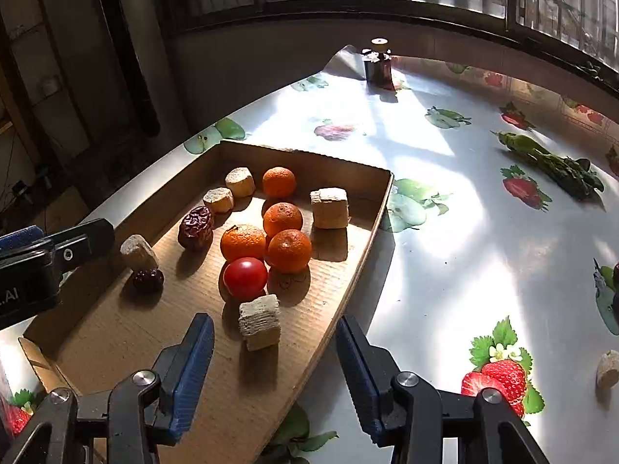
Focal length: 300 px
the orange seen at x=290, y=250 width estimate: 1.2 inches
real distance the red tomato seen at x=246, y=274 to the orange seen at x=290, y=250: 1.4 inches
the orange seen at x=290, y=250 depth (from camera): 8.5 inches
